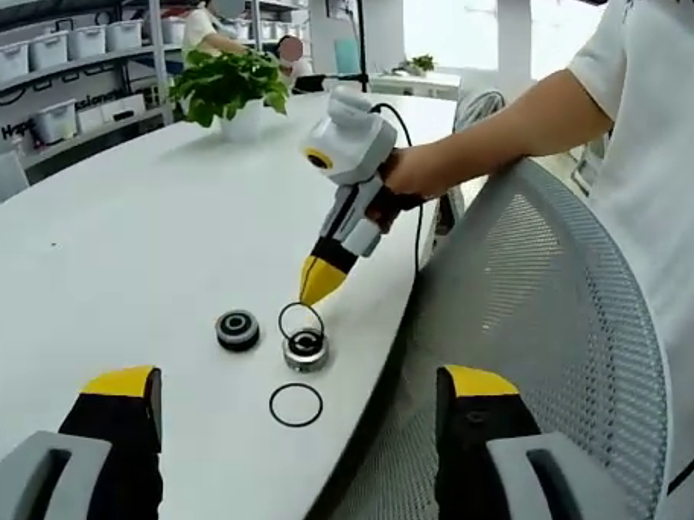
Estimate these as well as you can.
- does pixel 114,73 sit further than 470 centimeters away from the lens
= No
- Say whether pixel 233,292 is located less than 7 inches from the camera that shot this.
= No
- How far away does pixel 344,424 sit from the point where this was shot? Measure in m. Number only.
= 0.240
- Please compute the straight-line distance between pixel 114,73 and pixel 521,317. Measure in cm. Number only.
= 330.2
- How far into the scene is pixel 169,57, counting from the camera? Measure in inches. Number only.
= 91.0
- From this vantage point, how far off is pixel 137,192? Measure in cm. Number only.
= 59.8
